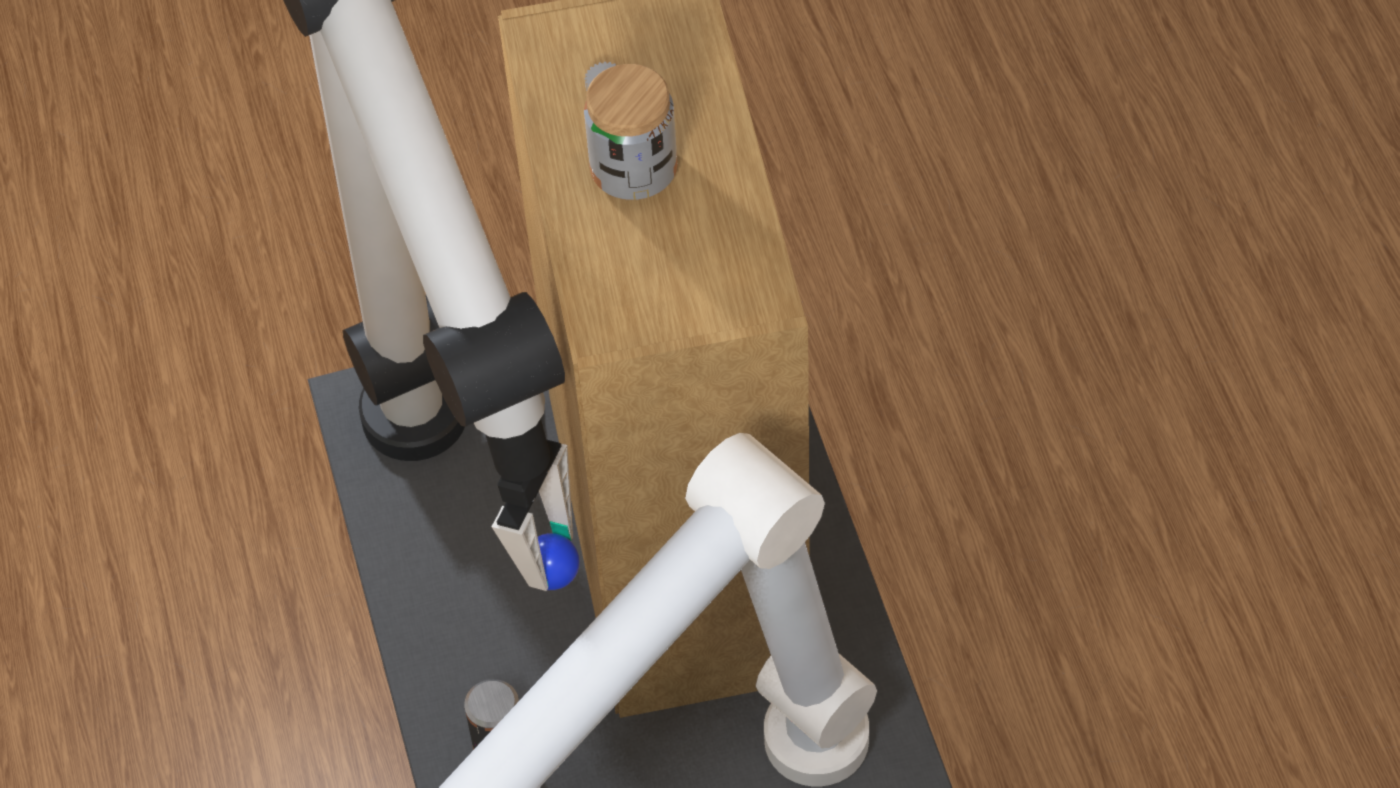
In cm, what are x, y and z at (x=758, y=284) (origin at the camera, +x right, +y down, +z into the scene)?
(5.0, -9.4, 260.8)

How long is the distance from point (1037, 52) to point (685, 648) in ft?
6.350

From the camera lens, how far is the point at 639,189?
8.674ft

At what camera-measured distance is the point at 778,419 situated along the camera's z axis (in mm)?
2692

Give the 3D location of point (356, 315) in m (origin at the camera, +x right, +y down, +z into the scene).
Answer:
(-0.503, -0.115, 4.459)

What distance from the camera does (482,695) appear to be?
2.960 meters

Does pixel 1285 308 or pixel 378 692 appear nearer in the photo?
pixel 378 692

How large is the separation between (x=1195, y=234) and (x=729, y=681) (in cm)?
166.3

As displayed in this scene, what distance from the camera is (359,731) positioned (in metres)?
4.080

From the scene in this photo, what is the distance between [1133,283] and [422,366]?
1.584 m

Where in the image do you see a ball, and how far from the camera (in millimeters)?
(558, 560), 2849 millimeters

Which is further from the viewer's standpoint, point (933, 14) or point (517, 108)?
point (933, 14)

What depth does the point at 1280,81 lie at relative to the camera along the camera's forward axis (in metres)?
4.643

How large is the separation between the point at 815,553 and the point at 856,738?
9.46 inches

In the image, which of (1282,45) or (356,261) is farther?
(1282,45)

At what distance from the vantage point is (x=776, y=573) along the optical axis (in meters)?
2.651

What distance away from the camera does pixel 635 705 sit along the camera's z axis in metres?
3.077

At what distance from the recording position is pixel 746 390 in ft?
8.675
